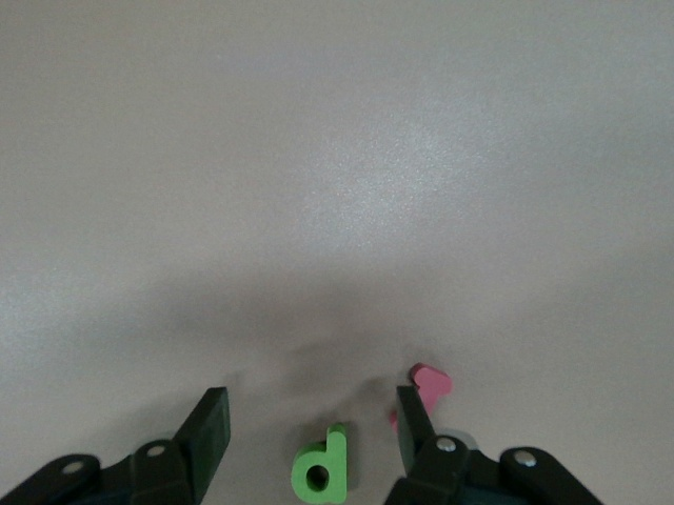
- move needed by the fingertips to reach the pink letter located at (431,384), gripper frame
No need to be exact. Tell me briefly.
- Shift 5 centimeters to the right, 0 centimeters up and 1 centimeter forward.
